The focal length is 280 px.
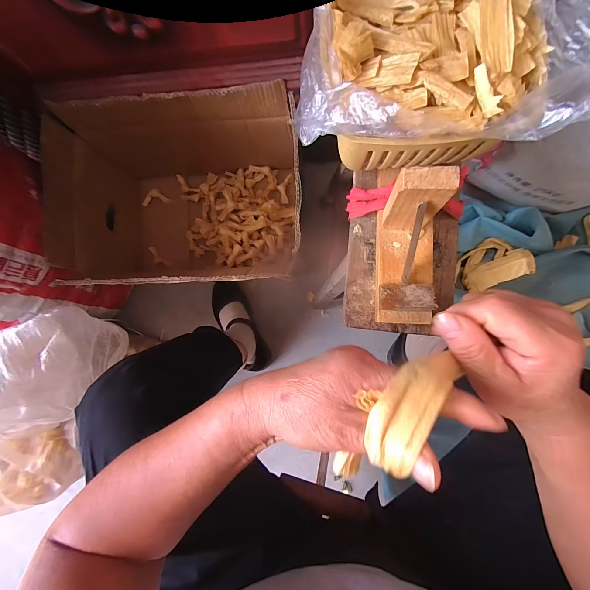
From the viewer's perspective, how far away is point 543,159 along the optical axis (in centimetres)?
47.1

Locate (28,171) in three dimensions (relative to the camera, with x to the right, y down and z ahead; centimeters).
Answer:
(-44.8, -20.8, 46.8)

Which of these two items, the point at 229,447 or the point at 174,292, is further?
the point at 174,292

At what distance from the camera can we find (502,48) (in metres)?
0.222

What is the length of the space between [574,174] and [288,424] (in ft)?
2.045

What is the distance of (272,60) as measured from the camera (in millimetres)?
424

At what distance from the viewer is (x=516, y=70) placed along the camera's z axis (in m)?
0.234

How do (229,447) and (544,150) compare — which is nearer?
(229,447)

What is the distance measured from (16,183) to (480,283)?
695mm

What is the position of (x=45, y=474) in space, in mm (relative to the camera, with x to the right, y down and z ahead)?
(-500, 359, 559)

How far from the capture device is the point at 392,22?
0.874ft

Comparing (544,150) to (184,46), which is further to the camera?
(544,150)

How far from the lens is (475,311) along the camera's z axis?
0.580 ft

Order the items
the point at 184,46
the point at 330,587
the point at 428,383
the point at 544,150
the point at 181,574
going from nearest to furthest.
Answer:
1. the point at 428,383
2. the point at 330,587
3. the point at 181,574
4. the point at 184,46
5. the point at 544,150

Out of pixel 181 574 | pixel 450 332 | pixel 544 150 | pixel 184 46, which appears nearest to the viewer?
pixel 450 332

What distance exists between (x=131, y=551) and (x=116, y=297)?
63.0 cm

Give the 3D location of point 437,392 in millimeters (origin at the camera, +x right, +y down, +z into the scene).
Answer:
(76, 52, 149)

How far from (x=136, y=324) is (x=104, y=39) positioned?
593 millimetres

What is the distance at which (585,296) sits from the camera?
55.1cm

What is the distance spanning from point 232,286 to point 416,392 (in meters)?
0.600

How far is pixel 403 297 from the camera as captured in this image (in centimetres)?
30.2

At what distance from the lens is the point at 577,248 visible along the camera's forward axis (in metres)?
0.564

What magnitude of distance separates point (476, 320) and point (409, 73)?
21.5 cm
